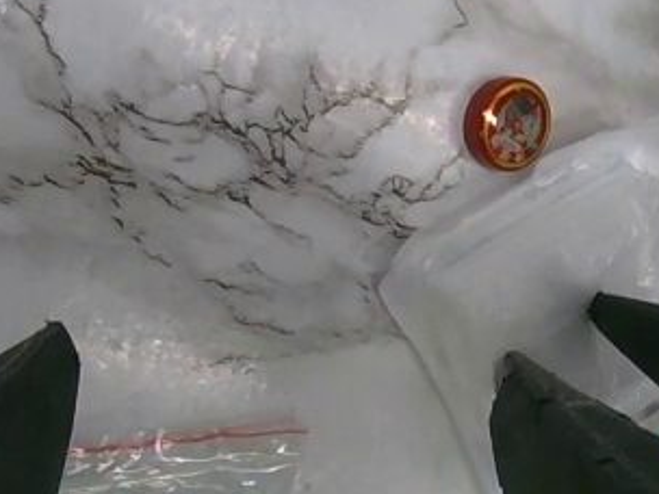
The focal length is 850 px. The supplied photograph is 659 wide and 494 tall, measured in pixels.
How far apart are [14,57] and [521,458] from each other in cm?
13.2

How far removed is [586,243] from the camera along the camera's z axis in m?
0.268

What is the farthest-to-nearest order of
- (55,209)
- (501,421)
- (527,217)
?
(527,217), (55,209), (501,421)

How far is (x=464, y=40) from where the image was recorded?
0.759 ft

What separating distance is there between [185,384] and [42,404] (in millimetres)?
88

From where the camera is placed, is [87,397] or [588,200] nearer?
[87,397]

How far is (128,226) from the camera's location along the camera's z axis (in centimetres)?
20.0

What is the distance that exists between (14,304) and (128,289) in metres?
0.027

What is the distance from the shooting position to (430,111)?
23.1 centimetres

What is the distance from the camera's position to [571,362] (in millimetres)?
278

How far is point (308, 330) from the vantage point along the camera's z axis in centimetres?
23.0

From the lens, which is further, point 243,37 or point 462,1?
point 462,1

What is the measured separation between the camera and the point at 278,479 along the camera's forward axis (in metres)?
0.235

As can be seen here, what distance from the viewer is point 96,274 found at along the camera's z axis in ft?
0.654

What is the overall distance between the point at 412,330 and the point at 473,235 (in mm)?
33

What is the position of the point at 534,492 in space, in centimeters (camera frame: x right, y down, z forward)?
(2.8, 3.4, 11.6)

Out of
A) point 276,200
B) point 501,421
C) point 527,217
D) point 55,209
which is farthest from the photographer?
point 527,217

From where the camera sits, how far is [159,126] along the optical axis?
19.8 centimetres

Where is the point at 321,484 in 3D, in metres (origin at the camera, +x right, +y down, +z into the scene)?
(-0.002, 0.068, 0.243)

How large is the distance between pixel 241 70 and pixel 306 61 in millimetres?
17

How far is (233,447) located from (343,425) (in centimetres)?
3.4

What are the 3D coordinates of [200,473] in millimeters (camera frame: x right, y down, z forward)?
(-34, 60, 223)
